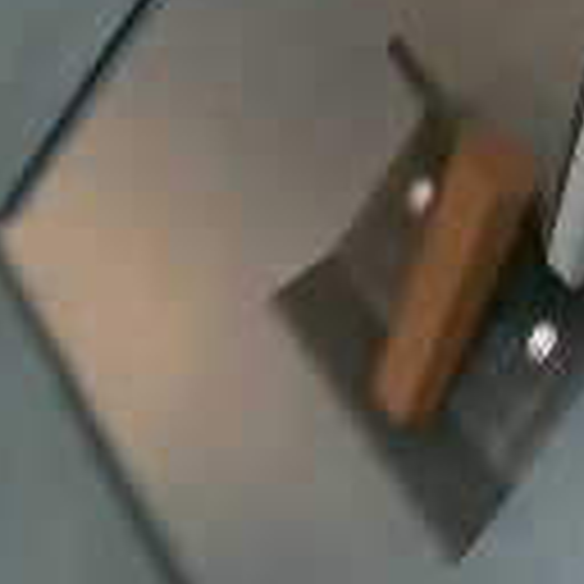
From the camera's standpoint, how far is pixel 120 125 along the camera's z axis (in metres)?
0.424

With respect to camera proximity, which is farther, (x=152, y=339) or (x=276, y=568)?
(x=152, y=339)

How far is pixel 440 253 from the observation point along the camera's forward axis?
10.61 inches

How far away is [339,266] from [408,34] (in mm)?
97

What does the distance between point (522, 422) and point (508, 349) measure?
25 mm

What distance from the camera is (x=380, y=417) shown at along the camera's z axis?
0.315m

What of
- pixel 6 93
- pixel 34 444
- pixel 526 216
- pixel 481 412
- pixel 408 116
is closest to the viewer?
pixel 526 216

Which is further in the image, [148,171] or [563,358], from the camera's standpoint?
[148,171]

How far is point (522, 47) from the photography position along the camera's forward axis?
33.0cm

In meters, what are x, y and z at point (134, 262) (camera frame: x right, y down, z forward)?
(-0.087, -0.014, 0.413)

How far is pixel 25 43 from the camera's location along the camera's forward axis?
41.8cm

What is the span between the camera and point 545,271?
0.312 m

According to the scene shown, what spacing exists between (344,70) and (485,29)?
7.5cm

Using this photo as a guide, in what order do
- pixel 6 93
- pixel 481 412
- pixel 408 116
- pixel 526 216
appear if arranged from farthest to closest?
pixel 6 93
pixel 408 116
pixel 481 412
pixel 526 216

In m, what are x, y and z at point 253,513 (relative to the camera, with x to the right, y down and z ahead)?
(-0.018, 0.082, 0.372)

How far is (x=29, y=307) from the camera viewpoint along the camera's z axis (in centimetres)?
44.0

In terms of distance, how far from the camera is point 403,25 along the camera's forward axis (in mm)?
356

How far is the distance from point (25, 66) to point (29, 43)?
0.011 meters

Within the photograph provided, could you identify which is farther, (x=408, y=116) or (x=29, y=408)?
(x=29, y=408)

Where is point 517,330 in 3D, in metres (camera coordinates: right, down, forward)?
(0.102, 0.013, 0.316)

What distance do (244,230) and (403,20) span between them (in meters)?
0.118

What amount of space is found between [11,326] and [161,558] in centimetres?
13.3

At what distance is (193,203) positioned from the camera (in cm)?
40.0
